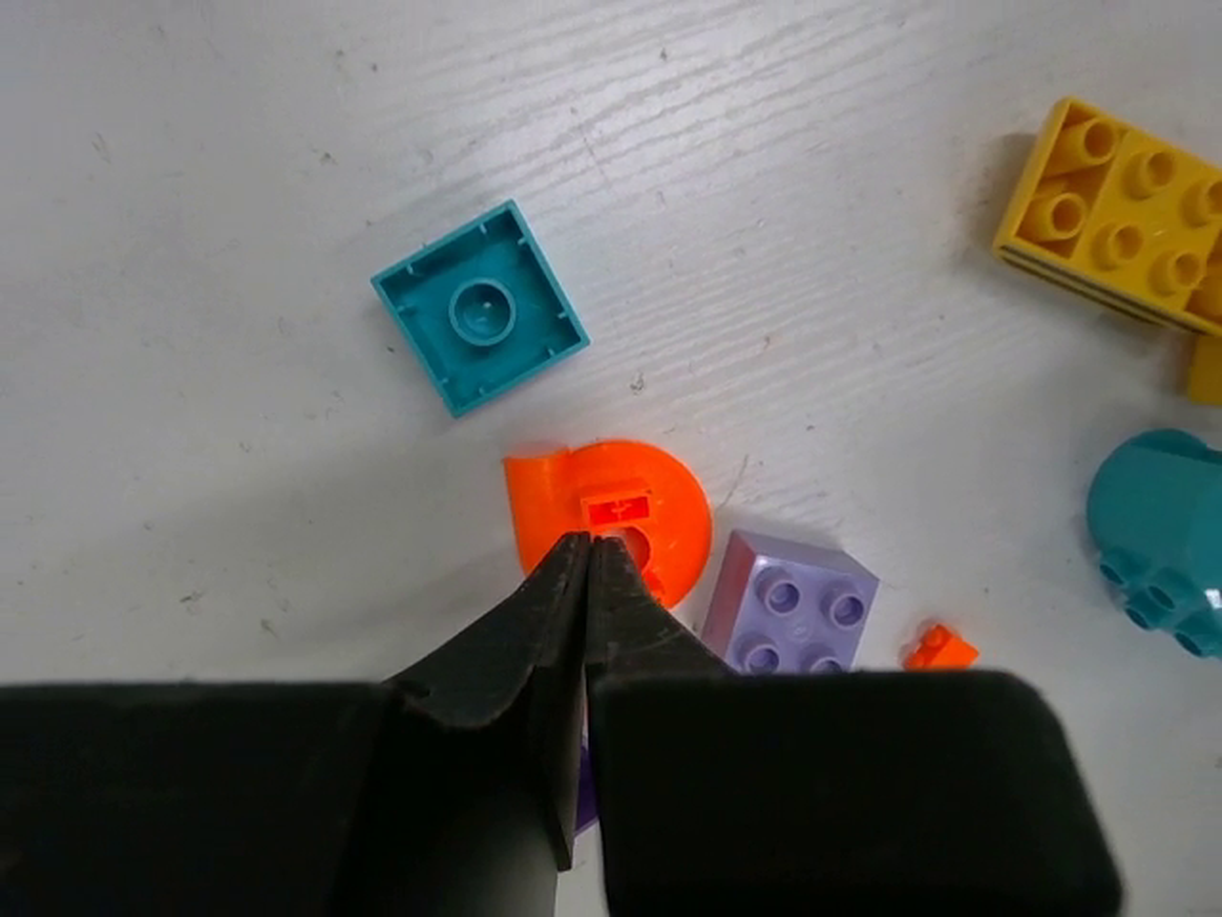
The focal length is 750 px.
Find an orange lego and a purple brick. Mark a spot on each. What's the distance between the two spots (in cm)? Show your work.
Orange lego: pixel (621, 488), depth ~ 17.1 cm
Purple brick: pixel (791, 600), depth ~ 17.1 cm
Gap in the image plane ~ 4.7 cm
Depth gap = 17.1 - 17.1 = 0.0 cm
Distance = sqrt(gap in the image plane**2 + depth gap**2) = sqrt(4.7**2 + 0.0**2) = 4.7 cm
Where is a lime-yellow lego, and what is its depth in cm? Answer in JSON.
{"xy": [1114, 214], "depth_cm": 16.1}
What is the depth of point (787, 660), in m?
0.174
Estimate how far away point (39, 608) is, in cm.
16.9
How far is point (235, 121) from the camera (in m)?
0.153
